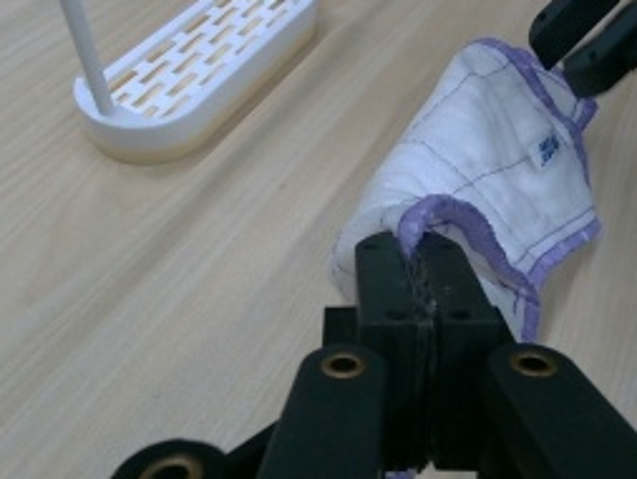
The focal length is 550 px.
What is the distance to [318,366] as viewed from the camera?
72 millimetres

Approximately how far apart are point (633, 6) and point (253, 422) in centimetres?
20.2

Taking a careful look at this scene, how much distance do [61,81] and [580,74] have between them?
261mm

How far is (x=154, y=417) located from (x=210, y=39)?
0.691 feet

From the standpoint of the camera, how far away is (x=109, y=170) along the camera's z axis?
0.269 metres

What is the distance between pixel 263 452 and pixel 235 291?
0.168m

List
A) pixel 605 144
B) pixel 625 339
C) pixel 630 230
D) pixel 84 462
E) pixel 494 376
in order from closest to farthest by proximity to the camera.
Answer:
pixel 494 376, pixel 84 462, pixel 625 339, pixel 630 230, pixel 605 144

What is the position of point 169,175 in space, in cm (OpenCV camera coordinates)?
(-7.1, -3.1, 26.8)

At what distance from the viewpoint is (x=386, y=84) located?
1.030ft

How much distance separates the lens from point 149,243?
0.244 meters

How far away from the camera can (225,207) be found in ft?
0.844

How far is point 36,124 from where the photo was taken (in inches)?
11.19

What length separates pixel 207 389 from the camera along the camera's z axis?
0.675 ft

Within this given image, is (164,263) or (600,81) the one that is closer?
(600,81)

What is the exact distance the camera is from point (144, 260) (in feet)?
0.784

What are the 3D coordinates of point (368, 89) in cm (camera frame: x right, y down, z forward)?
(2.9, -8.6, 31.0)

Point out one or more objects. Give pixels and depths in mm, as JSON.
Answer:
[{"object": "rack", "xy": [192, 59], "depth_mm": 302}, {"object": "cloth", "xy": [494, 172], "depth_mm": 196}]

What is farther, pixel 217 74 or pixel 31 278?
pixel 217 74
